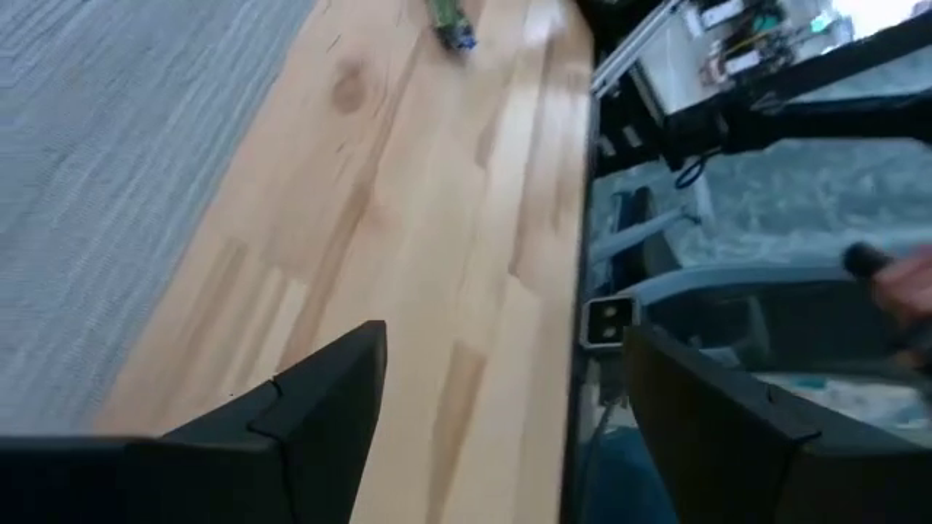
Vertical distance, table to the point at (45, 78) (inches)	0
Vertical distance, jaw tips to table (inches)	5
